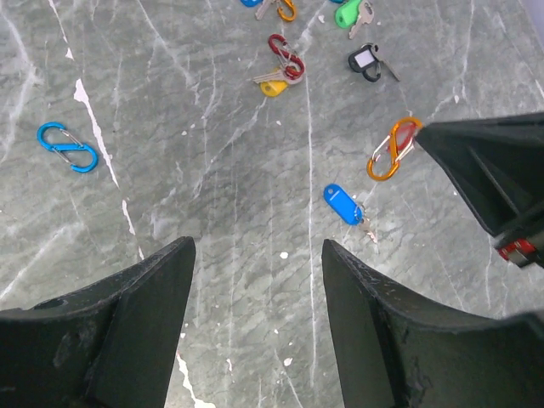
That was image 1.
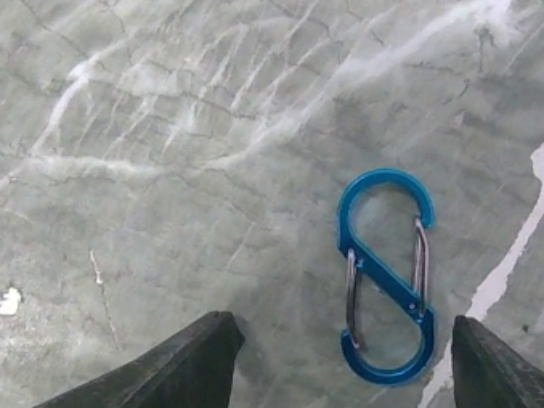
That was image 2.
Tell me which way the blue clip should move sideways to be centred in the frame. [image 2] left
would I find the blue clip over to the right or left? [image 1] left
